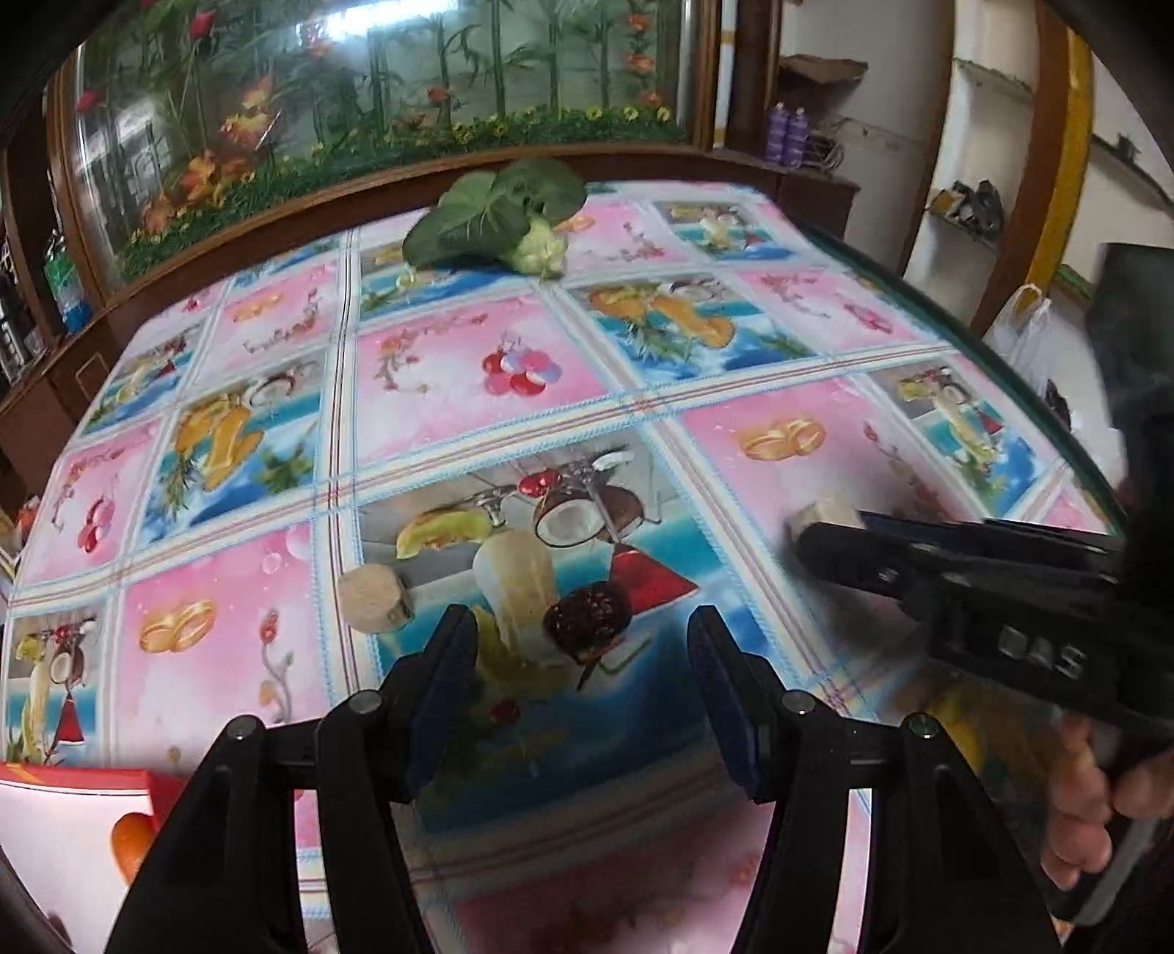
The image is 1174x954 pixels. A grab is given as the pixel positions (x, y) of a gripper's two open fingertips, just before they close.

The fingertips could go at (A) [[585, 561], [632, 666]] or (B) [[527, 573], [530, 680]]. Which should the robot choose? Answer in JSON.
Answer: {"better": "A", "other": "slips"}

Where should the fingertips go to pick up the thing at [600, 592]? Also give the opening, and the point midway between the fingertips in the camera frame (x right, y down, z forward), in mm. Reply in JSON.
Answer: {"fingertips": [[579, 567], [597, 672]], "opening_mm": 37, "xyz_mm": [2, 38, 139]}

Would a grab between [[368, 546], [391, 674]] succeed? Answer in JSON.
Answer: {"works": true}

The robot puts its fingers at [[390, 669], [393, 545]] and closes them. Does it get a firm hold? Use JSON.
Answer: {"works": true}

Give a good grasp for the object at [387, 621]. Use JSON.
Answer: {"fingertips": [[329, 647], [426, 564]]}

